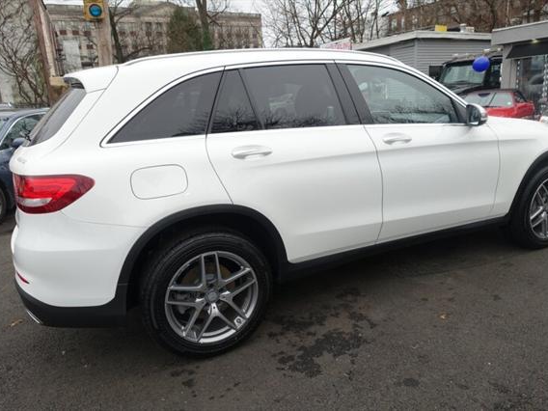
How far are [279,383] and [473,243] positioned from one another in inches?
111

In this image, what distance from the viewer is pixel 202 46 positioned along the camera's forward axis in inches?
1080

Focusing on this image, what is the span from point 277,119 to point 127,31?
1562 inches

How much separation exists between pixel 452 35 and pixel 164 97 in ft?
67.1

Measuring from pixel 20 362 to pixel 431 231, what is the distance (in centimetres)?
302

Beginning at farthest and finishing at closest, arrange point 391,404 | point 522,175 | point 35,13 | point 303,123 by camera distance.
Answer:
1. point 35,13
2. point 522,175
3. point 303,123
4. point 391,404

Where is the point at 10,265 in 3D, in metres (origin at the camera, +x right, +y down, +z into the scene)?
(-2.76, 0.63, 4.80)

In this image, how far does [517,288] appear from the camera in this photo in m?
3.46

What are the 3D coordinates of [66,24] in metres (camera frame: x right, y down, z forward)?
(-23.31, -20.29, 51.26)

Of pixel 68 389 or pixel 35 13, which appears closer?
pixel 68 389

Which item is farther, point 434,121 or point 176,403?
point 434,121

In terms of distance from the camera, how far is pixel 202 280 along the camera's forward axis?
2.71m

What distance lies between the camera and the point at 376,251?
334 centimetres

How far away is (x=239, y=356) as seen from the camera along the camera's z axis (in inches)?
111

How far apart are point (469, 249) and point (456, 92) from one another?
11.7 meters

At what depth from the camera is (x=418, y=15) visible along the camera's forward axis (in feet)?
104

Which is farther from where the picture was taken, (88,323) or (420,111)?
(420,111)

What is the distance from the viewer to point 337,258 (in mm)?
3140

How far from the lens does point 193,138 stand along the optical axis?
2.61 m

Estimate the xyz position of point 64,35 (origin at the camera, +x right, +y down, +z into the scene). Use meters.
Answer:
(-21.69, -17.61, 47.27)

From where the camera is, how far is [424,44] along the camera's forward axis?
19.6 meters

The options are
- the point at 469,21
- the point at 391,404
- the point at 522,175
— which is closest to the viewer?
the point at 391,404

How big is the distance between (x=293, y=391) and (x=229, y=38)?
3869cm
